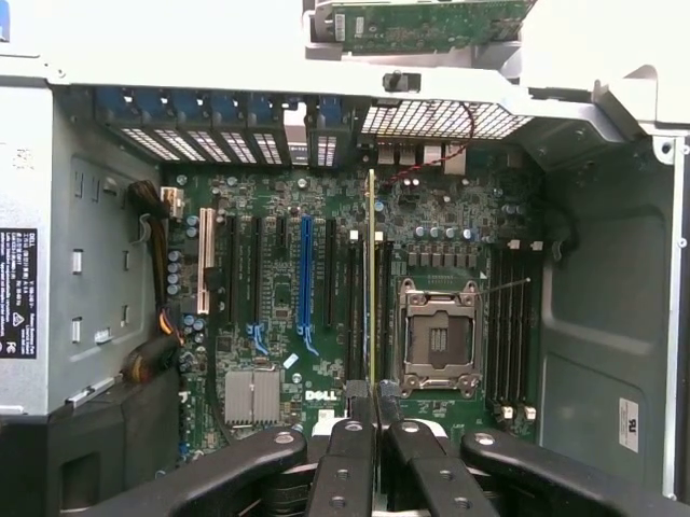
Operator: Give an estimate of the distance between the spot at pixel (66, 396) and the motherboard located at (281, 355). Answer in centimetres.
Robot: 16.7 centimetres
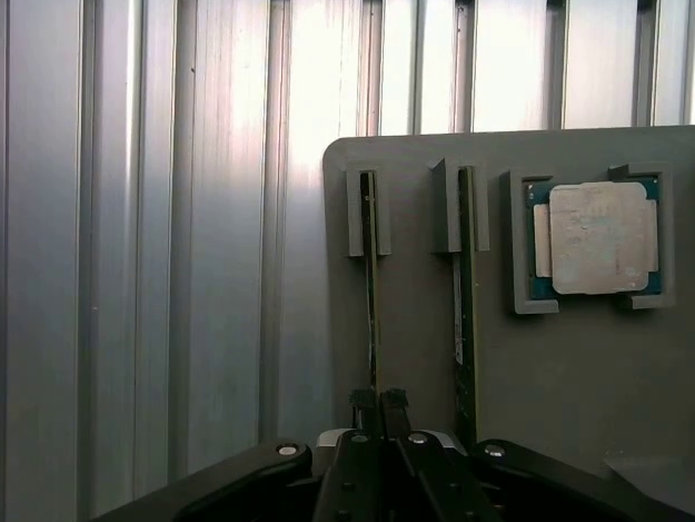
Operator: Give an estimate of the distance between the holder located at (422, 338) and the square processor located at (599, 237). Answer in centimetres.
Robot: 8.0 centimetres
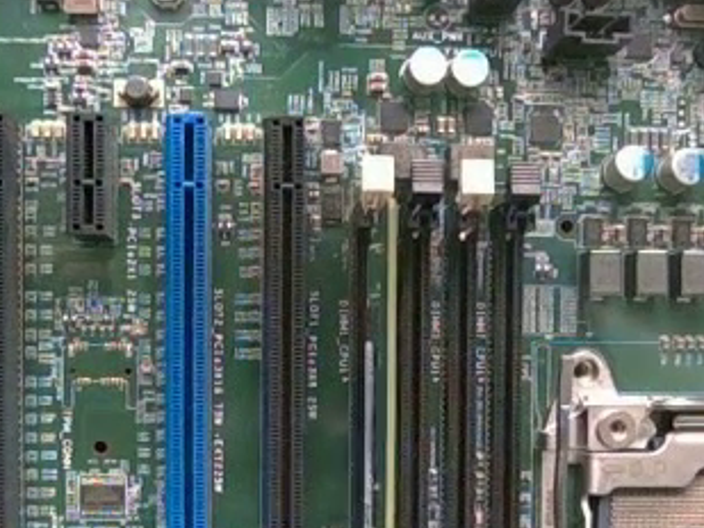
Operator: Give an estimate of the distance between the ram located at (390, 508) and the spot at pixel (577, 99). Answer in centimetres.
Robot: 10.3 centimetres
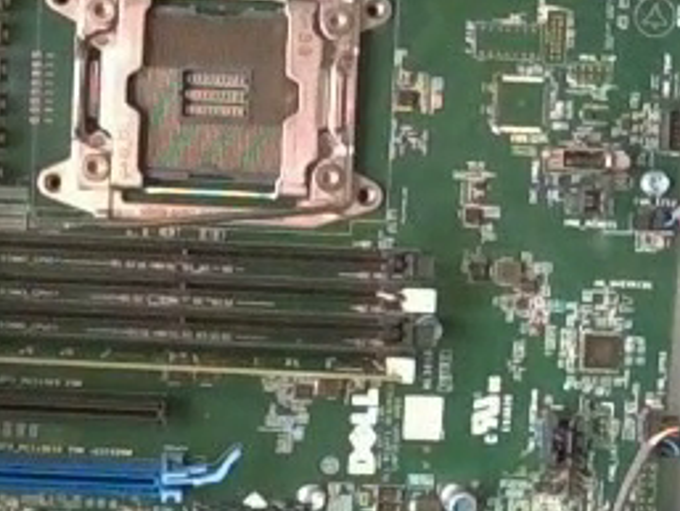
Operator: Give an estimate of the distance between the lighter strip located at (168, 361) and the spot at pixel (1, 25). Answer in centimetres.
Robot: 11.3 centimetres
